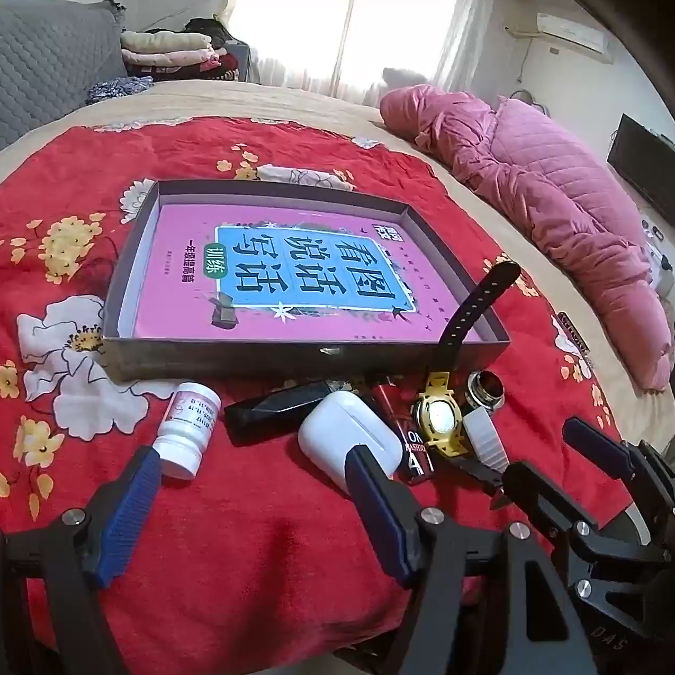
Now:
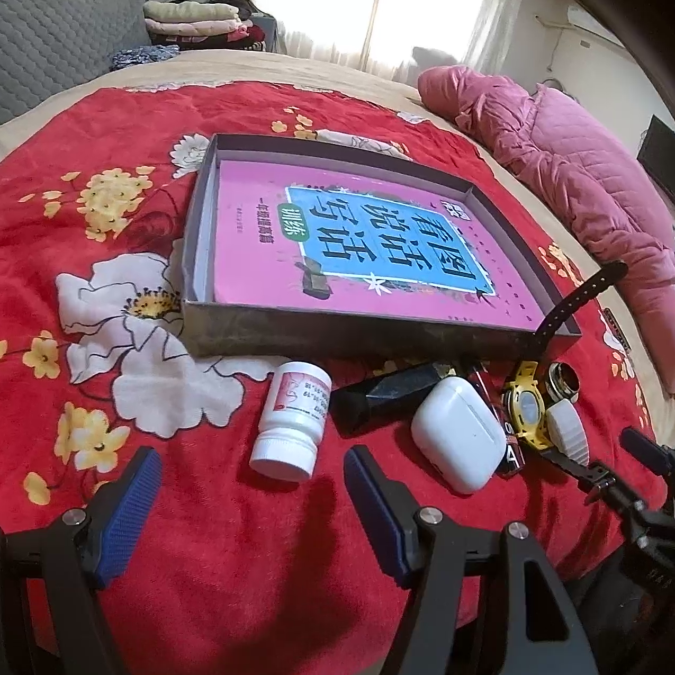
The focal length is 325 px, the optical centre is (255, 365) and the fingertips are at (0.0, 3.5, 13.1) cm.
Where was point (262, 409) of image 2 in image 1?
[161, 420]
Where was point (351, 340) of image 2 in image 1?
[252, 362]
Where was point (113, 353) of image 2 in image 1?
[54, 378]
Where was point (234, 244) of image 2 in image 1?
[159, 285]
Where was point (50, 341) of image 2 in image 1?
[11, 368]
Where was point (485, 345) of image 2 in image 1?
[393, 360]
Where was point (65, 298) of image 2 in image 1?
[22, 335]
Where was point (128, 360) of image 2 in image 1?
[65, 383]
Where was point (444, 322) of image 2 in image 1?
[346, 342]
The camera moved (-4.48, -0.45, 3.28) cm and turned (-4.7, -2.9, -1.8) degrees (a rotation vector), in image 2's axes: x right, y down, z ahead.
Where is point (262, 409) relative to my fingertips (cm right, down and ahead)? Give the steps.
Match in image 1: (161, 420)
Lens distortion: small
Without the rotation = (161, 420) rotated by (4.7, 2.9, 1.8) degrees = (178, 390)
Disparity in x = 178 - 262 = -84 px
Pixels from centre = 178 - 255 = -77 px
Depth = (focal length * move right - pixels from centre * move ahead) / disparity = (325 * (-4.48) - (-77) * 3.28) / (-84) = (-1456 - (-252.56)) / (-84) = -1203.44 / (-84) = 14.3 cm
Right of the camera = (x - centre x) * depth / focal length = (262 - 255) * 14.3 / 325 = 0.3 cm
Down from the camera = (y - centre y) * depth / focal length = (409 - 365) * 14.3 / 325 = 1.9 cm
Offset = (right, down, depth) - fingertips = (0.3, 1.9, 14.3) - (0.0, 3.5, 13.1) = (0.3, -1.6, 1.2) cm
Between the fingers? no
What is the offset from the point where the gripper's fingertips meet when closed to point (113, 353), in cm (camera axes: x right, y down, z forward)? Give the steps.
Match in image 1: (54, 378)
Lens distortion: too large to triangulate
Depth ~ 14.0 cm
Right of the camera ~ -6.5 cm
Down from the camera ~ -0.5 cm
Offset = (right, down, depth) - fingertips = (-6.5, -0.5, 14.0) - (0.0, 3.5, 13.1) = (-6.5, -4.0, 0.9) cm
Between the fingers? no
